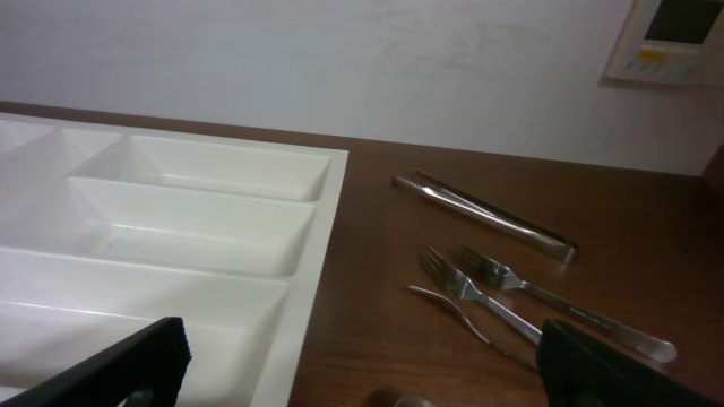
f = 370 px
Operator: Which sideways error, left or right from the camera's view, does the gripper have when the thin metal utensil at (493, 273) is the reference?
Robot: Left
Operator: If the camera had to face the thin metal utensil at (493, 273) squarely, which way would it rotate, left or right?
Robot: Right
